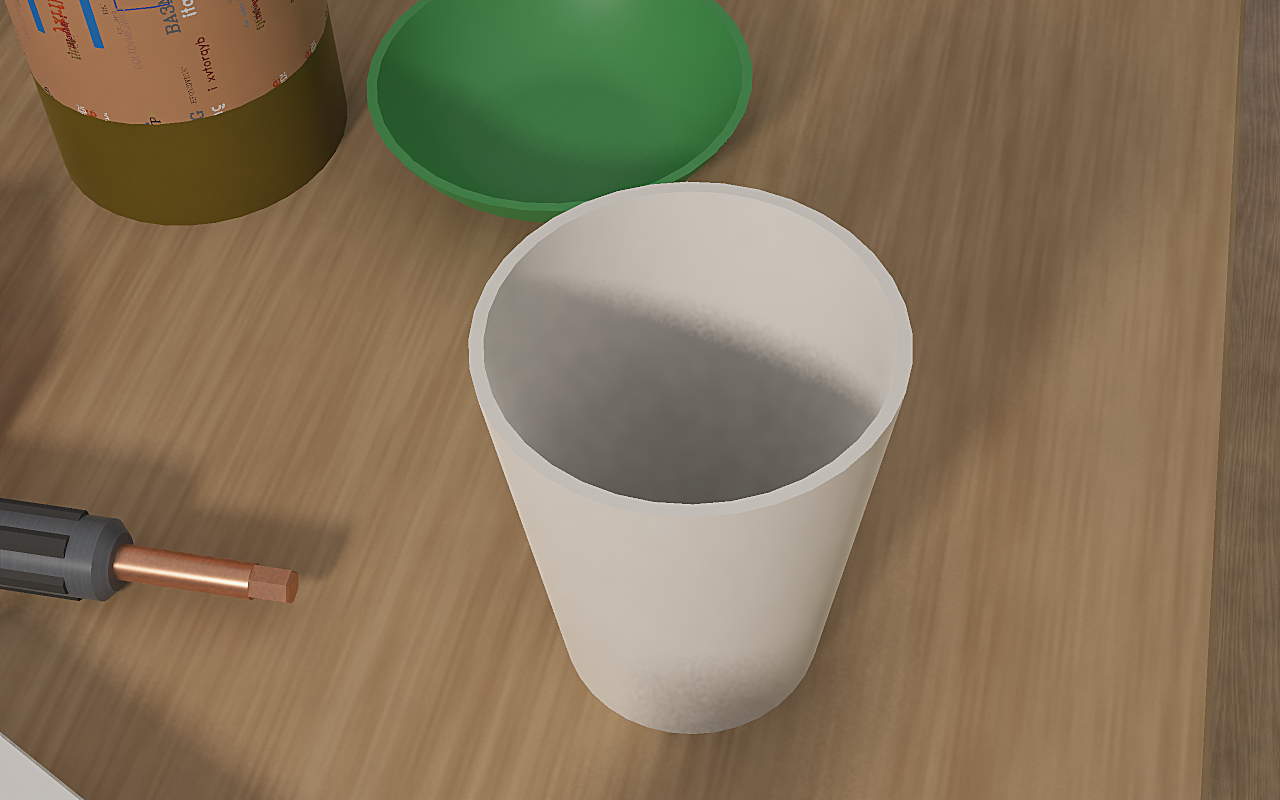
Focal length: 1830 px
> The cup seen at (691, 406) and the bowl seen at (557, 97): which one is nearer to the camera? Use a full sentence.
Checking the cup seen at (691, 406) against the bowl seen at (557, 97), the one with less depth is the cup.
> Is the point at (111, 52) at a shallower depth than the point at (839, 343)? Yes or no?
No.
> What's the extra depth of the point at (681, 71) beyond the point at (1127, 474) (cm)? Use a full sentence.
From the viewpoint, the point at (681, 71) is farther than the point at (1127, 474) by approximately 8.7 centimeters.
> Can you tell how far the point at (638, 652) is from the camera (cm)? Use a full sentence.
Looking through the camera, the point at (638, 652) is about 39.5 centimeters away.
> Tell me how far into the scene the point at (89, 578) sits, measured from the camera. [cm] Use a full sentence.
The depth at the point at (89, 578) is 44.3 centimeters.
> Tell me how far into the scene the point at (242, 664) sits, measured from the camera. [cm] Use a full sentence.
The point at (242, 664) appears at a camera distance of 44.5 centimeters.
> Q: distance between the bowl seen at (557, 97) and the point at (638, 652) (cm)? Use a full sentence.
Between the bowl seen at (557, 97) and the point at (638, 652), the distance is 22.8 centimeters.
